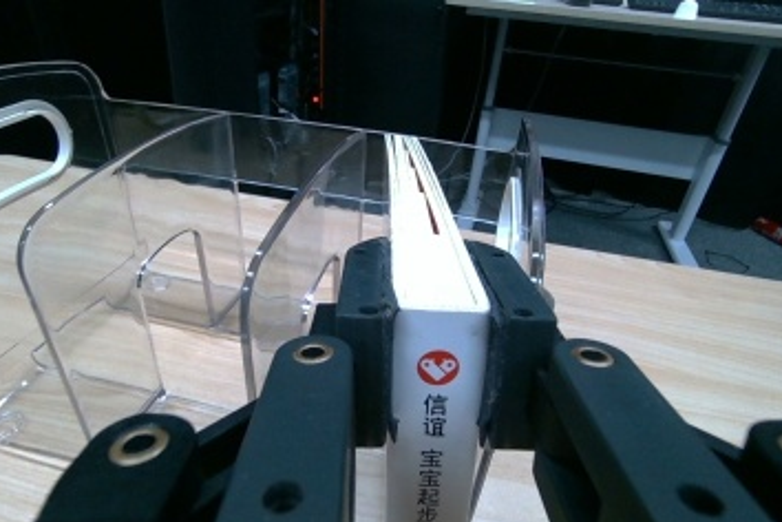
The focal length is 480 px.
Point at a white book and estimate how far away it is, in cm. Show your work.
Pixel: (442, 315)
Endpoints: (394, 332), (487, 332)
Size in the image = 487 - 394 = 93 px
Physical size: about 1.5 cm
Distance = focal length * physical size / size in the image = 480 * 1.5 / 93 = 7.7 cm
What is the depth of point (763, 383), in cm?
28.4
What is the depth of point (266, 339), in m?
0.161
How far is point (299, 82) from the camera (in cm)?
186.6
